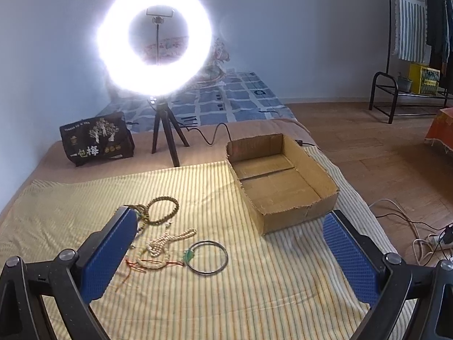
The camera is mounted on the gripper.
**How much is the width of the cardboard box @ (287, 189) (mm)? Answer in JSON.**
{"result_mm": 178}

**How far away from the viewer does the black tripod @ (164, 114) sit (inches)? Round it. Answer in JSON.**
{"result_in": 23}

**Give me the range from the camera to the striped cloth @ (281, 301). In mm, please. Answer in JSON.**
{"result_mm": 265}

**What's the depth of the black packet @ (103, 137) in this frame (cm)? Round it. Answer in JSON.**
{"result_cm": 61}

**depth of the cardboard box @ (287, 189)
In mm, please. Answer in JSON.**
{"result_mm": 481}

